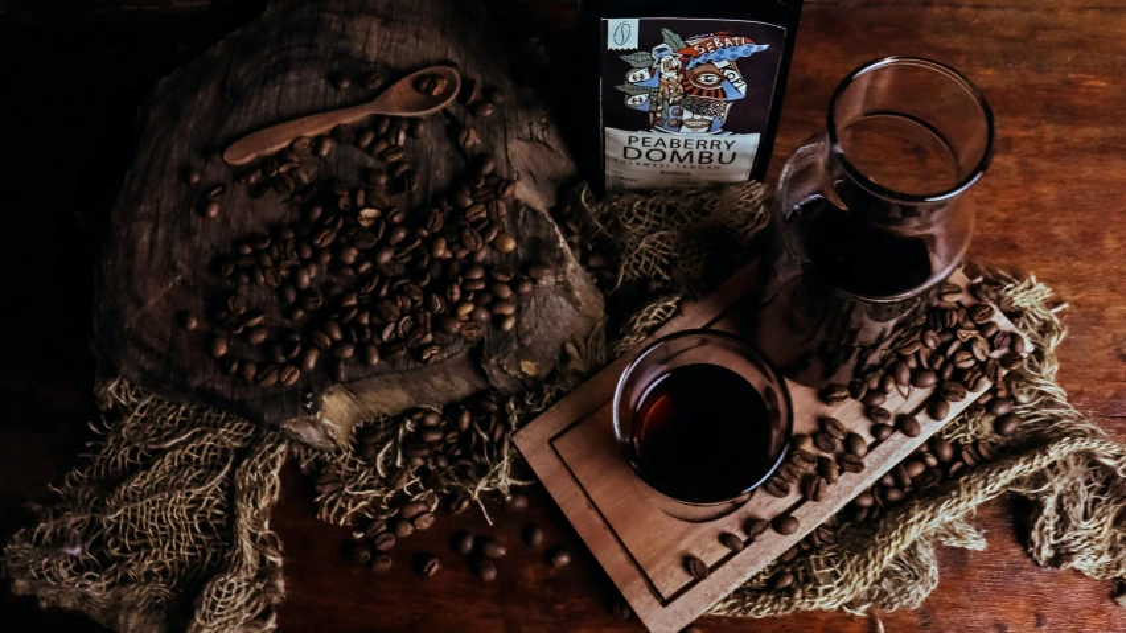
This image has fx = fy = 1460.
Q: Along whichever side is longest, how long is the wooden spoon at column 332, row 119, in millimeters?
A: Approximately 110 millimeters.
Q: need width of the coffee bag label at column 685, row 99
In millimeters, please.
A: My estimate is 87 millimeters.
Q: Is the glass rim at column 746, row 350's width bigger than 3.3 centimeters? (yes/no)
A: yes
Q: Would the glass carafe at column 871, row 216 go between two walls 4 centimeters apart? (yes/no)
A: no
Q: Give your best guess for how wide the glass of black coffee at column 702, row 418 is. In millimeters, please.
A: Just about 74 millimeters.
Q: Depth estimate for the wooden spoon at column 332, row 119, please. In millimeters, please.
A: Maybe 648 millimeters.
